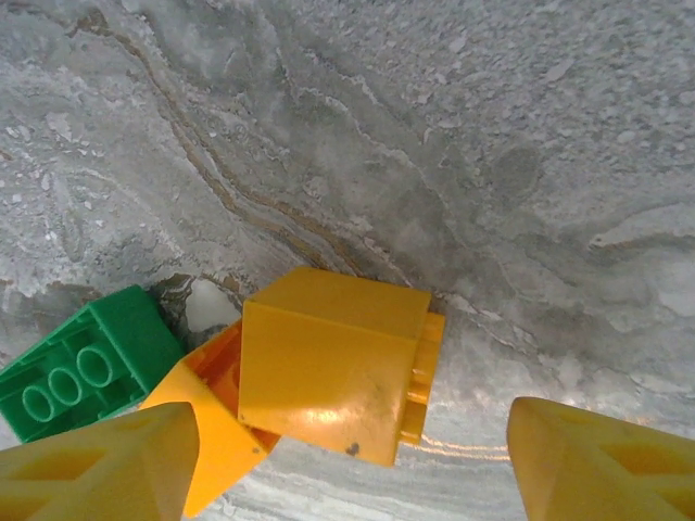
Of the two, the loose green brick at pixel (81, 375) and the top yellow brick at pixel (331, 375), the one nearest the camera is the top yellow brick.
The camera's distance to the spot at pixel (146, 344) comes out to 125 millimetres.
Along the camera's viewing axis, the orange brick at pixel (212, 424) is 104 millimetres out.
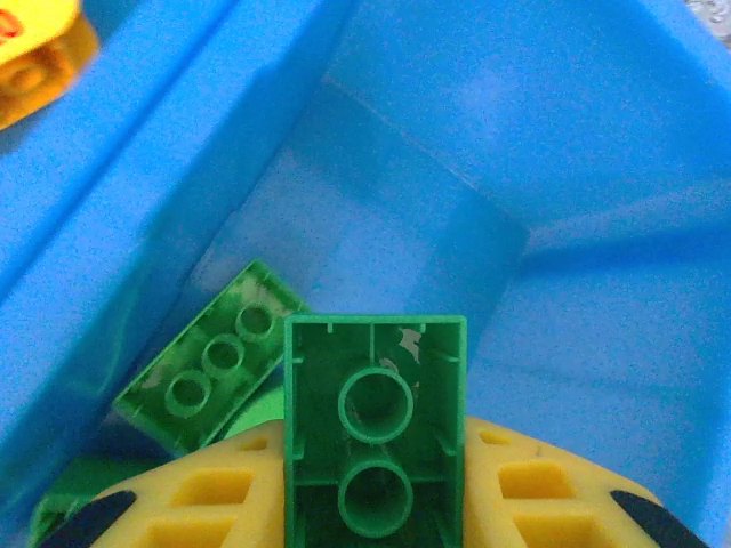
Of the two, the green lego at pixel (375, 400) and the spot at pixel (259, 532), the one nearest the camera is the spot at pixel (259, 532).
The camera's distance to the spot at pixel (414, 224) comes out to 206 millimetres.
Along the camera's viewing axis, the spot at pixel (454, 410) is 76 millimetres out.
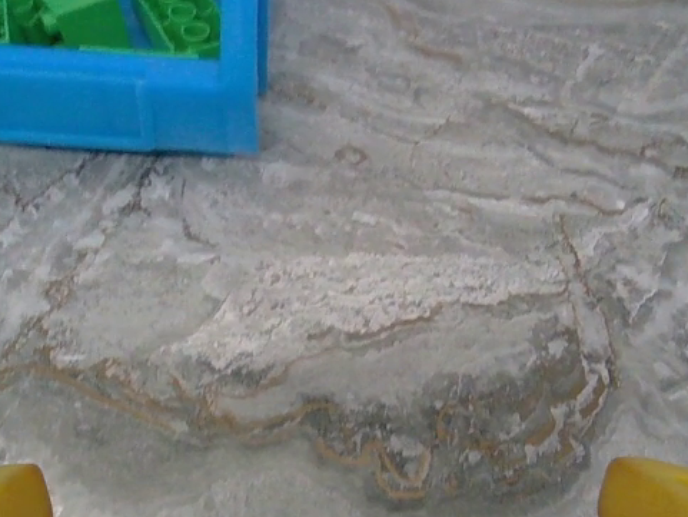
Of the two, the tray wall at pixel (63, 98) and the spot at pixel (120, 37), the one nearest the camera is the tray wall at pixel (63, 98).
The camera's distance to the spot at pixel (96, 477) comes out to 170 millimetres.
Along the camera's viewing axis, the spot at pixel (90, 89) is 195 millimetres out.
